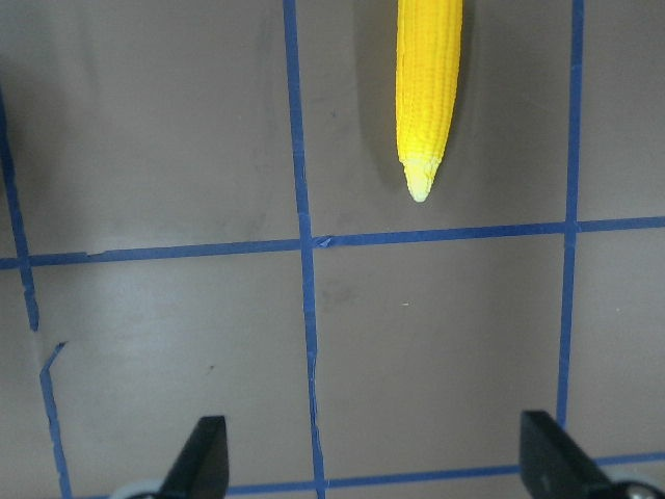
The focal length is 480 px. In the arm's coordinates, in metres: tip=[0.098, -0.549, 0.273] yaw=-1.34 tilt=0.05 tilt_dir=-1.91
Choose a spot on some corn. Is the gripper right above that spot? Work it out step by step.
Corn: at (428, 23)
Where the gripper would land: (336, 274)
Gap right in the picture ≈ 0.071 m
Gap up in the picture ≈ 0.197 m
Picture right, in the arm's axes = (cos(yaw), sin(yaw)) = (cos(-1.34), sin(-1.34)) = (0.229, -0.973)
Picture up, in the arm's axes = (-sin(yaw), cos(yaw)) = (0.973, 0.229)
Move = gap right × picture right + gap up × picture up = 0.071 × (0.229, -0.973) + 0.197 × (0.973, 0.229) = (0.208, -0.024) m
New position = tip + move = (0.098, -0.549) + (0.208, -0.024) = (0.306, -0.573) m
Distance to move = √(0.208² + (-0.024)²) = 0.209 m
Lined up (within 0.02 m)? 0.209 ≥ 0.02, so no
